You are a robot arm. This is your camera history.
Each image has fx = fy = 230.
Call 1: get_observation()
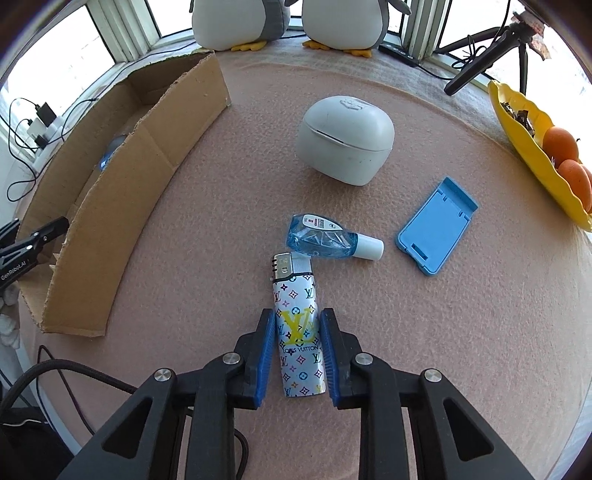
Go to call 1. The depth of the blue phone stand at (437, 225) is 136 millimeters.
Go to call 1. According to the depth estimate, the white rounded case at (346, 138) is 103 millimeters from the camera.
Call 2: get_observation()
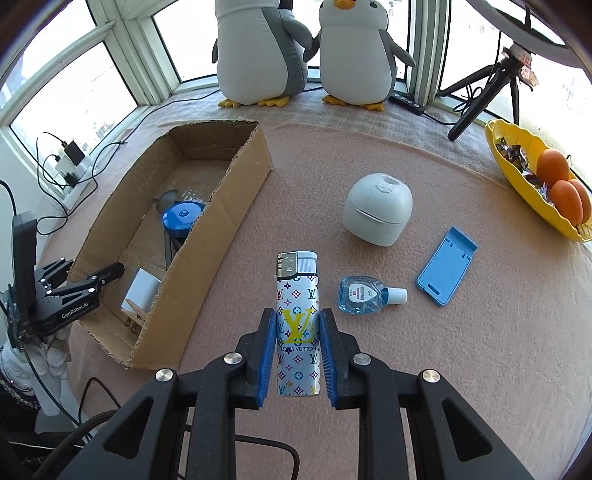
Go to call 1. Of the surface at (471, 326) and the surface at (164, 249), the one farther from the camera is the surface at (164, 249).
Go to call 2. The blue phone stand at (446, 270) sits 177 millimeters from the camera.
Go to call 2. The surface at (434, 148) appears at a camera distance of 255 millimeters.
